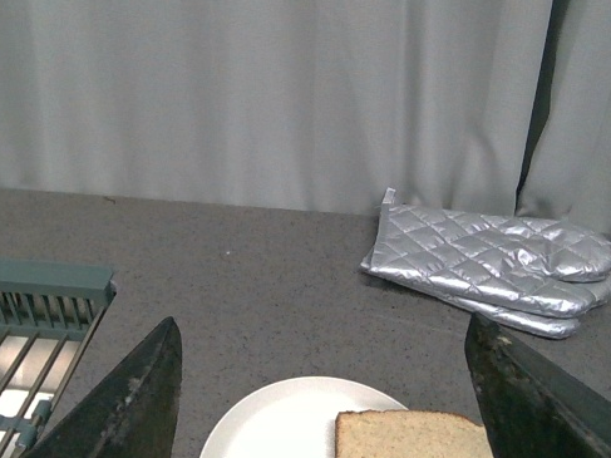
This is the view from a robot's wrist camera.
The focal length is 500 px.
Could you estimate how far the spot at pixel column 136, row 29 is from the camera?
Roughly 573 millimeters.
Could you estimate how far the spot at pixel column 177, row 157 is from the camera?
Roughly 655 millimeters.
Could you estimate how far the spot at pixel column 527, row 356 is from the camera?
Roughly 85 millimeters.
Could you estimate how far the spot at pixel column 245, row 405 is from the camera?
Roughly 393 millimeters.
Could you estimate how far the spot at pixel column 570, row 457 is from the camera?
Roughly 71 millimeters.
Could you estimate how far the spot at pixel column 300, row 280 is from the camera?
Roughly 555 millimeters.
